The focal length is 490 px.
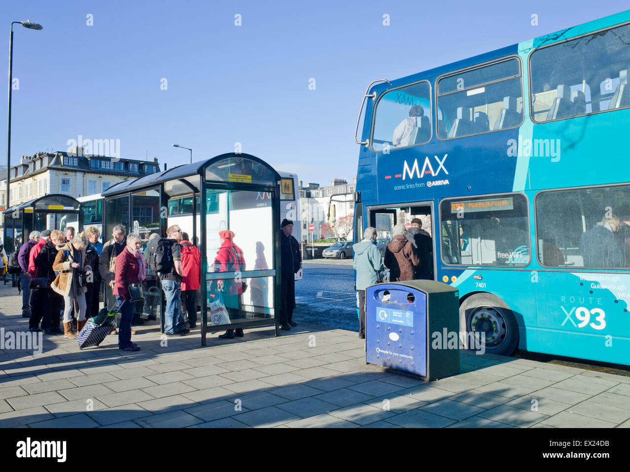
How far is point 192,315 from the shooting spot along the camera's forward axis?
9.54 m

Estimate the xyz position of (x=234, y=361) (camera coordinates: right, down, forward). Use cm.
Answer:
(-112, 175, 680)

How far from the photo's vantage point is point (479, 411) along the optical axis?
15.2ft

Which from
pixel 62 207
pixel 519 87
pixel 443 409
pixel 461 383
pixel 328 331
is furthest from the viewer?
pixel 62 207

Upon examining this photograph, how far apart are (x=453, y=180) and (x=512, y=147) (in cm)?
99

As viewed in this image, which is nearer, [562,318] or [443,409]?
[443,409]

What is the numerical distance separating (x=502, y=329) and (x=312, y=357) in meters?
2.73

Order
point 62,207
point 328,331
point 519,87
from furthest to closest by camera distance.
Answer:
point 62,207, point 328,331, point 519,87

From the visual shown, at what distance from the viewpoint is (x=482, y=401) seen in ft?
16.3

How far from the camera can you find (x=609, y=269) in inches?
228

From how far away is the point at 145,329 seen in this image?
9727 millimetres

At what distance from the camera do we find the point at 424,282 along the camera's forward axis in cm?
610

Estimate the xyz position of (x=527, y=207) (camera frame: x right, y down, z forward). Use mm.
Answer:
(2845, -386, 6540)

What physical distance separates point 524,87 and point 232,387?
5.41 metres

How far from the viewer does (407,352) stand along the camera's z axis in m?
5.88

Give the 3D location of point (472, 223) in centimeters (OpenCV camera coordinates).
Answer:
(232, -19, 719)

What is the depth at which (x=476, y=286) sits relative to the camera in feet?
23.4

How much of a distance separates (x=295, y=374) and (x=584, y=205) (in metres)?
4.14

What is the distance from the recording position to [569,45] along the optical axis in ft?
20.5

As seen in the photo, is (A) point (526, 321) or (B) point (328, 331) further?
(B) point (328, 331)

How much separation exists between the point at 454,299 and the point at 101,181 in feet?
222

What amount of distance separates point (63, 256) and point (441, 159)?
21.2 ft
